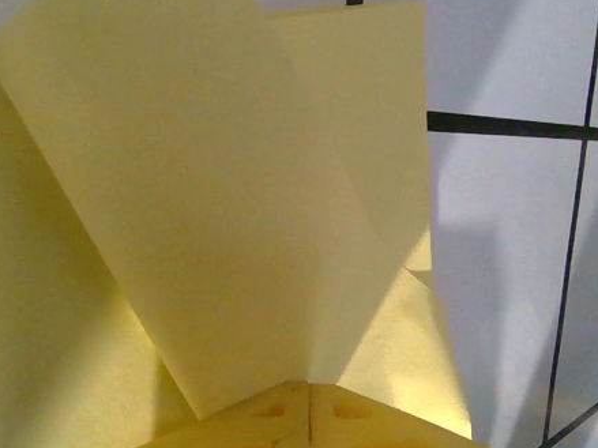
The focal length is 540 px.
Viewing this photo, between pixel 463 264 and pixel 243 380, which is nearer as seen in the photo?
pixel 243 380

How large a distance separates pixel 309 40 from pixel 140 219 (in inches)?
1.49

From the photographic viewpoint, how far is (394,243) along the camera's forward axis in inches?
4.07

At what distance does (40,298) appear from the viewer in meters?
0.064

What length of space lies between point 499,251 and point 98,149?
103mm

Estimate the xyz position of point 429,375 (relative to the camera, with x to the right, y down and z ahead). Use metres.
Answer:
(0.027, 0.032, 0.114)

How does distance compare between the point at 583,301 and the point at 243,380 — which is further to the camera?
the point at 583,301

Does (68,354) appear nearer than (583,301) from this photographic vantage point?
Yes

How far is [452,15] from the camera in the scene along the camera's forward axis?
0.347 ft

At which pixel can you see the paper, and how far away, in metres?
[203,198], 0.073 metres

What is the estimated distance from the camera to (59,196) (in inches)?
2.48

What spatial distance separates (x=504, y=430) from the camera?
15.3cm

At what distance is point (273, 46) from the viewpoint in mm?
74

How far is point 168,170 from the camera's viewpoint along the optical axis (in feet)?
0.225

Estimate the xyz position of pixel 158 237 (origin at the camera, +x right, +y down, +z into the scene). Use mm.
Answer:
(-18, 2, 69)

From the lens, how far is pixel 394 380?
108mm

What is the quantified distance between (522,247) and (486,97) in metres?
0.044

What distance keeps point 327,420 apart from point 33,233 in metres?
0.046
